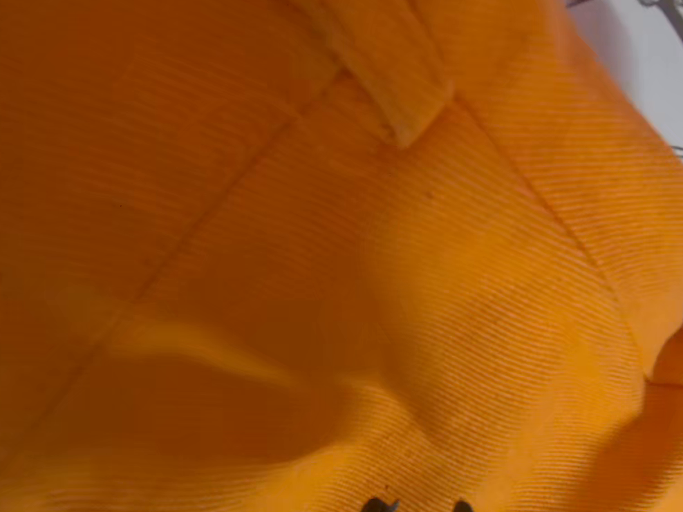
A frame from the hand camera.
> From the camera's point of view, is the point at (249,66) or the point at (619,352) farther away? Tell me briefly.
The point at (619,352), it's more distant.
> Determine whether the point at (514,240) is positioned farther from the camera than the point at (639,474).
no
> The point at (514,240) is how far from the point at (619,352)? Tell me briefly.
About 57 mm.
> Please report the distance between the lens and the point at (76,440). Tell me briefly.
Its depth is about 80 mm.
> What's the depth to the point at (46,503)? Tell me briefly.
Estimated at 81 mm.
